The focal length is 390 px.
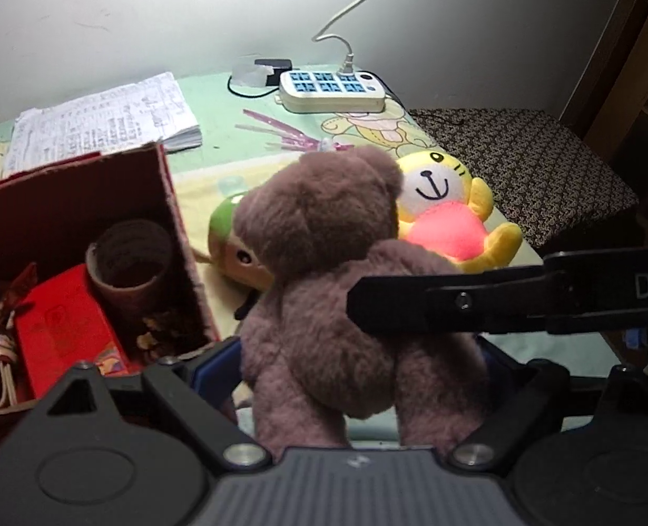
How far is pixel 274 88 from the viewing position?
61.7cm

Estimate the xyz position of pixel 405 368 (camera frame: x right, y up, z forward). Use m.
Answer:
(0.025, -0.034, 0.120)

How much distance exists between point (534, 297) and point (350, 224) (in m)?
0.07

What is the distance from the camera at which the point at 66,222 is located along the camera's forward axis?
285 millimetres

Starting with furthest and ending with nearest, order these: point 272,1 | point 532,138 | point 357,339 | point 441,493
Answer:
point 532,138 > point 272,1 > point 357,339 > point 441,493

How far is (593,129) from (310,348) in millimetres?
1532

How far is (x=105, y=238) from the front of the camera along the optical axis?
1.016ft

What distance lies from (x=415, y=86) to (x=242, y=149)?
544 mm

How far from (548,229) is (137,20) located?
2.798 ft

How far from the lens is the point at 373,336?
0.412 ft

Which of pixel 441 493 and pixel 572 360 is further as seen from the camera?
pixel 572 360

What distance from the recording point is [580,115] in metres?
1.12

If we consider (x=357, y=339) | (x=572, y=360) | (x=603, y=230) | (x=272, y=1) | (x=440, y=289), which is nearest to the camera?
(x=440, y=289)

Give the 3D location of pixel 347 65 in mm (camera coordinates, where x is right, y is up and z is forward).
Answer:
(34, 331, 599)

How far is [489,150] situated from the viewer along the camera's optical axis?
2.785 ft

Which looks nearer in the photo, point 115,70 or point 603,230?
point 115,70

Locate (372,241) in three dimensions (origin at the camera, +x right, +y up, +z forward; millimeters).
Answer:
(18, 8, 142)

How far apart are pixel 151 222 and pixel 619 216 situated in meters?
1.07

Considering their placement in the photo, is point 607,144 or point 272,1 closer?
point 272,1

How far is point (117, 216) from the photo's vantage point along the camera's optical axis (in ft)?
1.02

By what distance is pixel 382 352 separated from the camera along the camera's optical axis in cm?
12.4

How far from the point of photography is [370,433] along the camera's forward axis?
0.29 m
